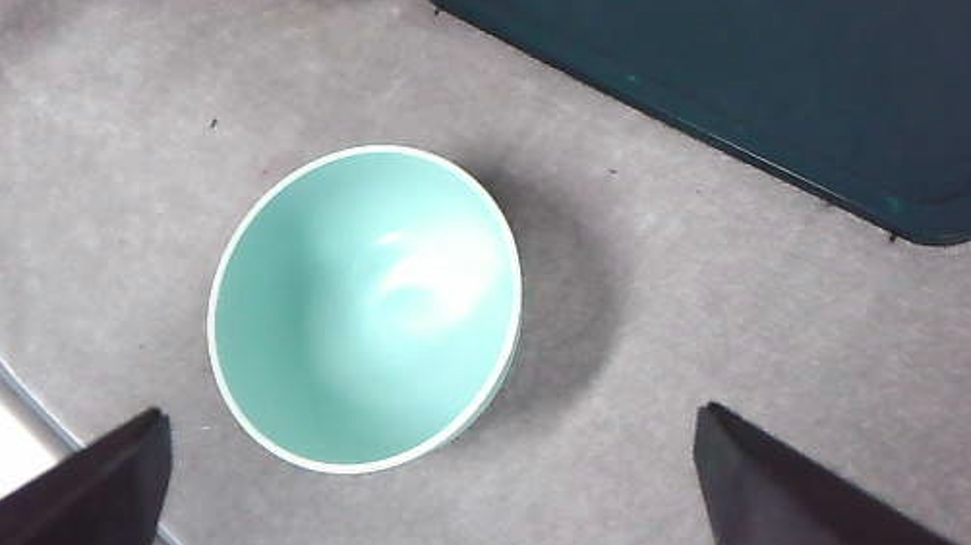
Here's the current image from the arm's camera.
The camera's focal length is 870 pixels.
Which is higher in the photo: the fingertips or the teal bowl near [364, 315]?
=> the teal bowl near [364, 315]
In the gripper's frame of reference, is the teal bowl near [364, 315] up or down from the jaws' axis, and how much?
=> 9.5 cm down
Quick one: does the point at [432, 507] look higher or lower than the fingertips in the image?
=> lower
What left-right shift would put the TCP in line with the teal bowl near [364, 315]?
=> 2.9 cm to the left
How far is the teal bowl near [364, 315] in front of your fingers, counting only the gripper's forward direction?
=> ~22.2 cm
